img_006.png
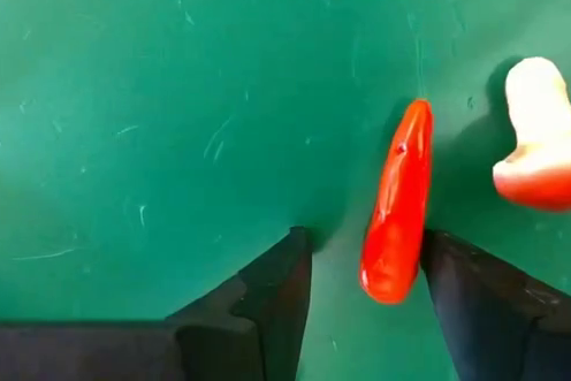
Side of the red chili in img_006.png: right.
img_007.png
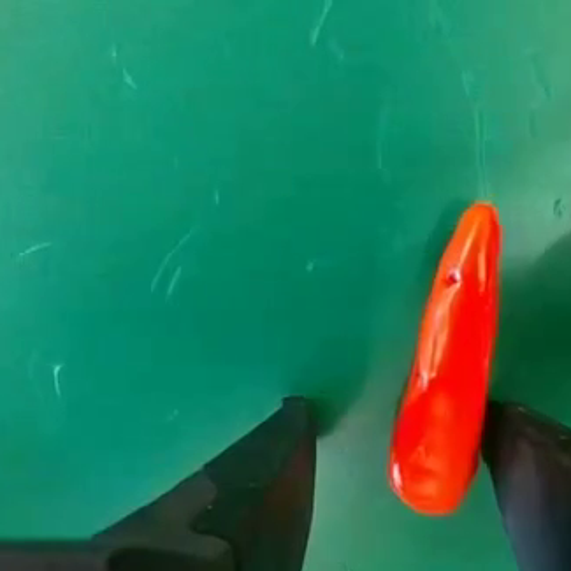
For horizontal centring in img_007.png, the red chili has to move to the left.
